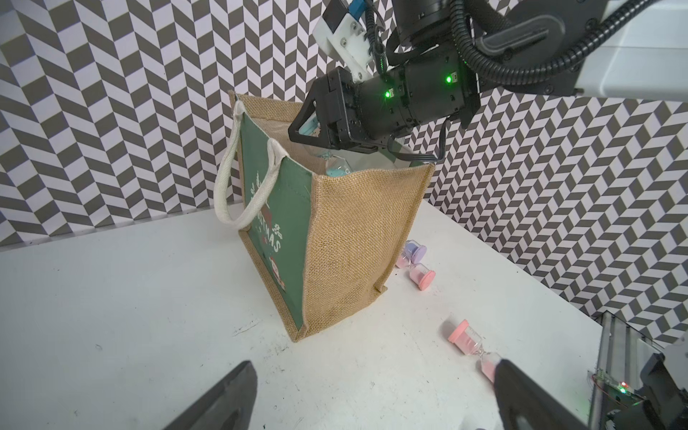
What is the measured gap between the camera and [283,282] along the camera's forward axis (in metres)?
0.324

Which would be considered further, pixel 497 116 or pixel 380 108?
pixel 497 116

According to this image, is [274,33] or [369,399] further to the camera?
[274,33]

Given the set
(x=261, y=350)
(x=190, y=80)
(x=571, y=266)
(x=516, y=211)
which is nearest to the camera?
(x=261, y=350)

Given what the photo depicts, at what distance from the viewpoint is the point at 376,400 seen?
32.9cm

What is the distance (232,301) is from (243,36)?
0.415 metres

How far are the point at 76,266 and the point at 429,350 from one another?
0.518 meters

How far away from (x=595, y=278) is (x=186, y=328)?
832 millimetres

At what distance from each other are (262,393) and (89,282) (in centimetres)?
25.4

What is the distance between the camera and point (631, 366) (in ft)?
1.528

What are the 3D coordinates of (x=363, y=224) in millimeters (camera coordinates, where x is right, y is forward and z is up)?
(7, 263, -1)

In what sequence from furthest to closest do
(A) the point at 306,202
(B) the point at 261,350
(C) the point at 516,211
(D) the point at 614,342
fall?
(C) the point at 516,211 > (D) the point at 614,342 > (B) the point at 261,350 > (A) the point at 306,202

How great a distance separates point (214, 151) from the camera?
49.5cm

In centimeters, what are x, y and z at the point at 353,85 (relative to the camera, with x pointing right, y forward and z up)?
(-0.3, 23.3, 12.6)

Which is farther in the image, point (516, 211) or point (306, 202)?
point (516, 211)

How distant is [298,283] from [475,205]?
67.5 cm

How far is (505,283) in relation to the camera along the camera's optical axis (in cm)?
62.5

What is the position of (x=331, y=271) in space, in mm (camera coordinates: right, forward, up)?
(-30, 282, -52)

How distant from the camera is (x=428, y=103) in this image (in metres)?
0.207

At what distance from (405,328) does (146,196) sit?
0.529 metres

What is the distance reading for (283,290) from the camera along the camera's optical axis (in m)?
0.334

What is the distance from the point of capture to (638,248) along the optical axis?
511mm

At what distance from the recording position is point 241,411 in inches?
3.22
